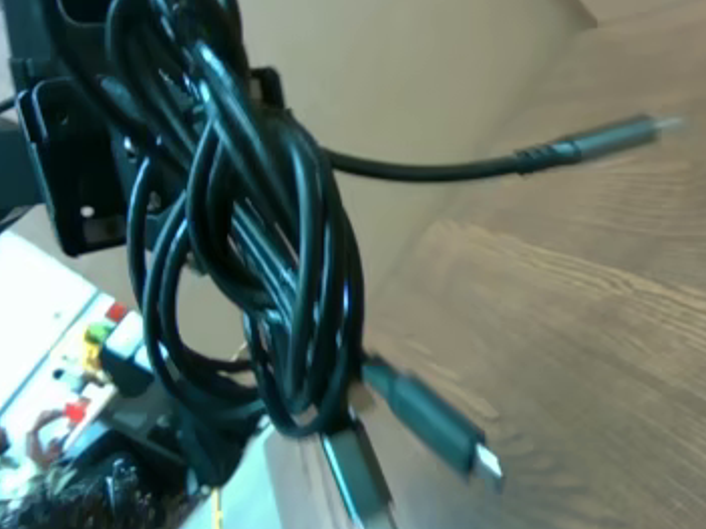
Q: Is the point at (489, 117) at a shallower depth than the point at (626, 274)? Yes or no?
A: no
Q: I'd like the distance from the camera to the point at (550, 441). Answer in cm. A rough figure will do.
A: 48 centimeters
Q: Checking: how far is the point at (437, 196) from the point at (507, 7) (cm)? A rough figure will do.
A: 31 centimeters
